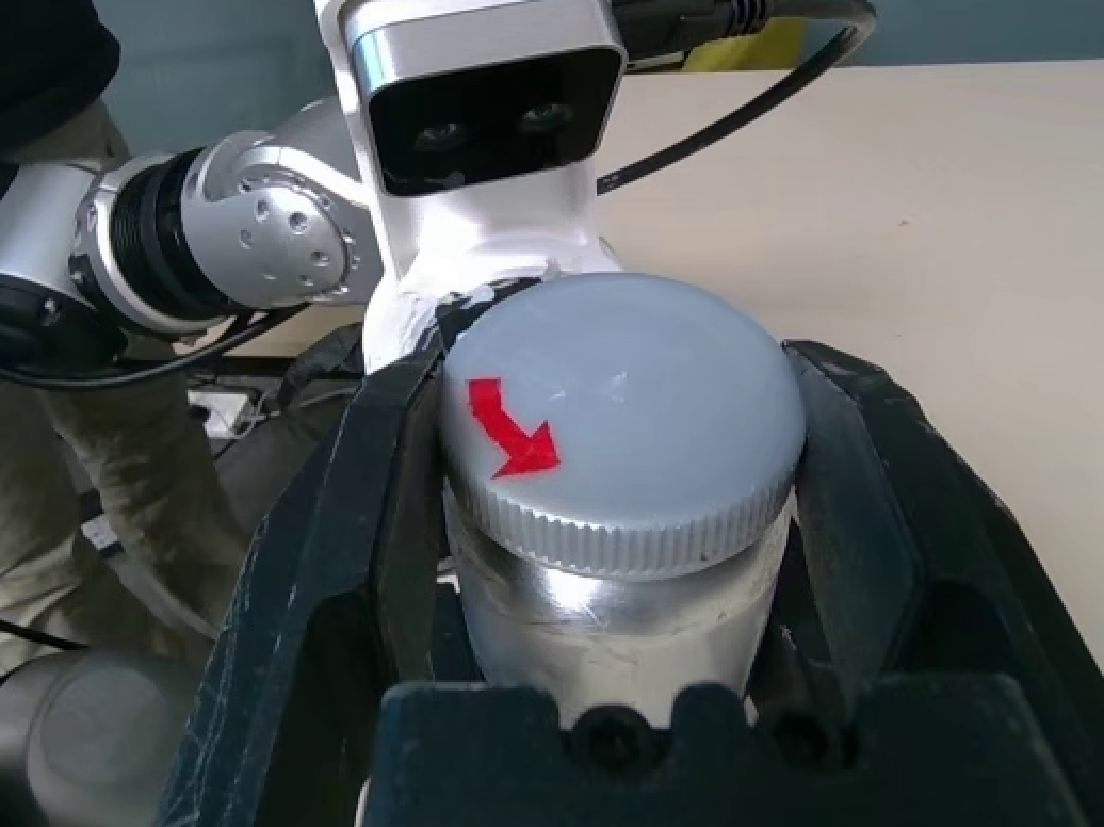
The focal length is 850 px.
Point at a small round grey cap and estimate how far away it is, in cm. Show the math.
Location: (625, 423)
Endpoints: (442, 425), (804, 425)
Span in pixels = 804 - 442 = 362 px
True span ≈ 4.9 cm
Depth = focal length · true span / span in pixels = 850 · 4.9 / 362 = 11.5 cm
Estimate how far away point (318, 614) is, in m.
0.077
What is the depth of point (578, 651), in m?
0.121
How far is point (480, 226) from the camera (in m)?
0.198
